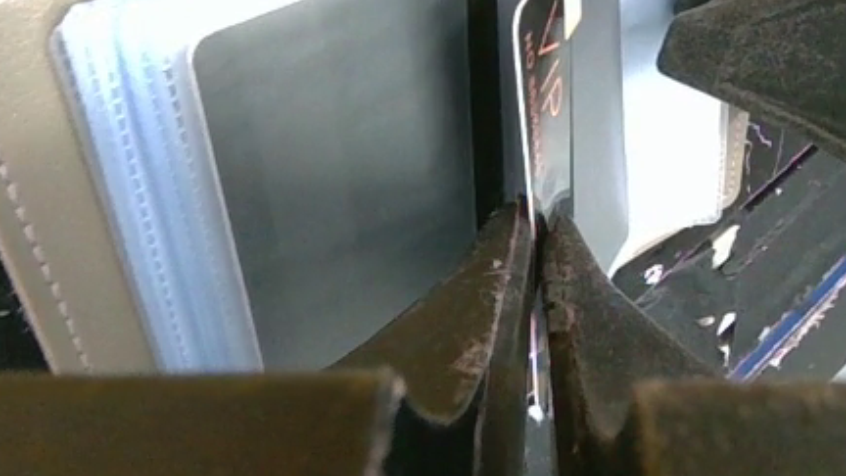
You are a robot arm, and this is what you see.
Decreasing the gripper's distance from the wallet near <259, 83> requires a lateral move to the left.
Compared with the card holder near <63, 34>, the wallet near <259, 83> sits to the right in the photo.
